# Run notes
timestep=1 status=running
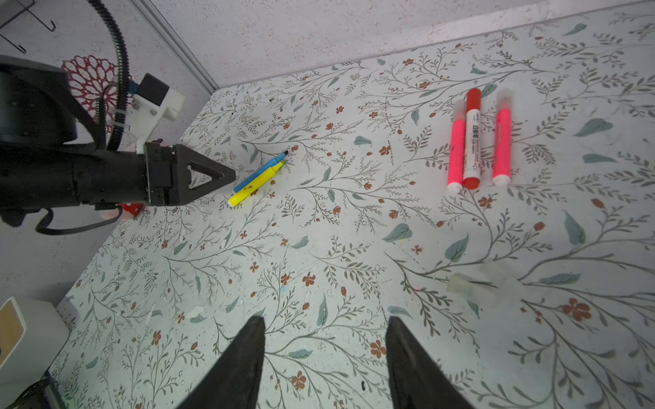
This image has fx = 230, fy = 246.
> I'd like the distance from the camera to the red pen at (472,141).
Roughly 26.9 cm.
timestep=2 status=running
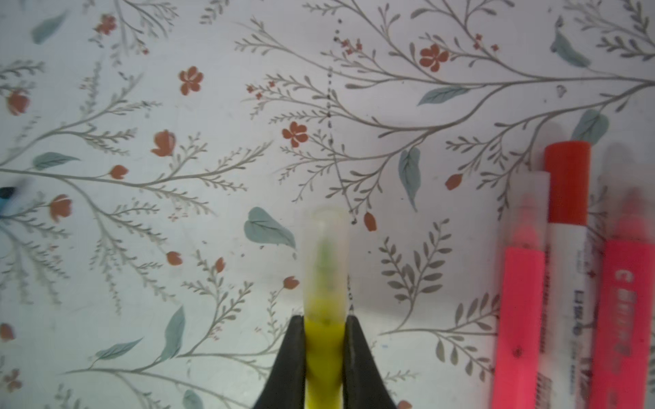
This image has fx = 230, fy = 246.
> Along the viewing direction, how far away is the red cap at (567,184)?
Roughly 10.8 cm.
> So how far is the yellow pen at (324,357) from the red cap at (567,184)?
Roughly 13.2 cm.
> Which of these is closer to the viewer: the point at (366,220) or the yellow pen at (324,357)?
The yellow pen at (324,357).
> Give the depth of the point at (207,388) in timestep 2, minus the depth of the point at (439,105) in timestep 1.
-21.2 cm.
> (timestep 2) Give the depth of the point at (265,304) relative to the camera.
Roughly 12.7 cm.
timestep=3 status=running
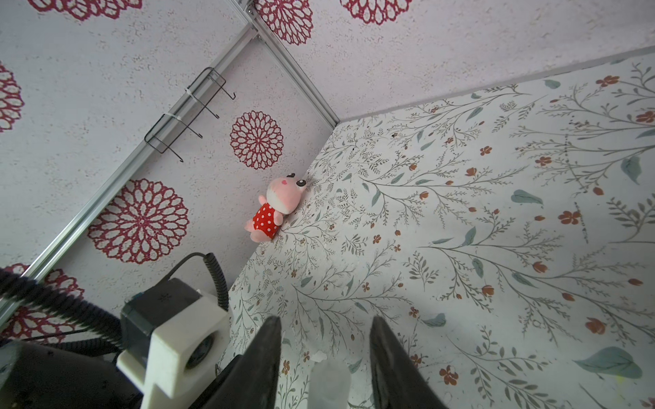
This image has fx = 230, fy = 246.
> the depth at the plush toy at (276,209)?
Roughly 62.1 cm.
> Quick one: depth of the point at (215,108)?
Roughly 65.3 cm.
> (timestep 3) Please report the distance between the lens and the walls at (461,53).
Roughly 44.3 cm.
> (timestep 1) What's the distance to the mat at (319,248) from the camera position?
Roughly 30.3 cm.
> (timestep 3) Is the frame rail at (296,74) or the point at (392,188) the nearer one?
The point at (392,188).
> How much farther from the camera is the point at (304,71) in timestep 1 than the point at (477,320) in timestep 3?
36.1 cm.
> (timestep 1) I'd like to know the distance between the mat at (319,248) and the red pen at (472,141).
Roughly 22.3 cm.
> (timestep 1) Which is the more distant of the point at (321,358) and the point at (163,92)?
The point at (163,92).
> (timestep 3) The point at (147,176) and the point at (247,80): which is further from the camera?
The point at (247,80).
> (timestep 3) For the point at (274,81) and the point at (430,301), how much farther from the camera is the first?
Roughly 45.0 cm.
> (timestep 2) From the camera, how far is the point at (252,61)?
Roughly 14.0 cm.
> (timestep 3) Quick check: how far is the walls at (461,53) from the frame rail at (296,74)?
Roughly 48.6 cm.
